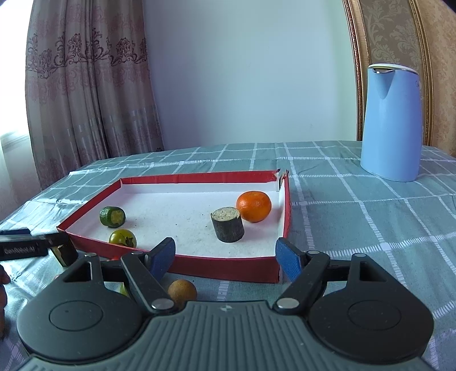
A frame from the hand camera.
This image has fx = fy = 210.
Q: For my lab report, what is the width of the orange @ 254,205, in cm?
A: ~4.5 cm
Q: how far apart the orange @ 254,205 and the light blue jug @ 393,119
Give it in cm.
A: ~32.1 cm
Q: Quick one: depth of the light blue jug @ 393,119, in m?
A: ~0.293 m
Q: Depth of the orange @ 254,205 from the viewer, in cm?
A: ~26.0 cm
